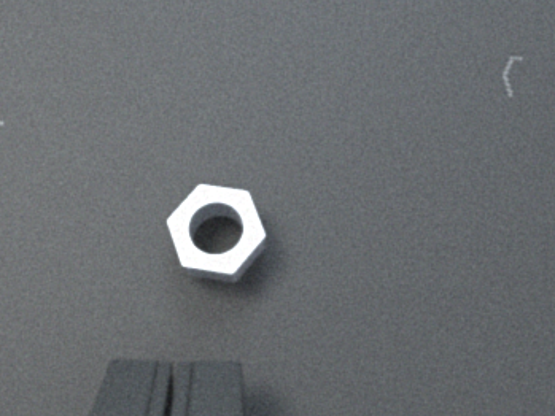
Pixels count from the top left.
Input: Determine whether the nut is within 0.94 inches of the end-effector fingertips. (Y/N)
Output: N.
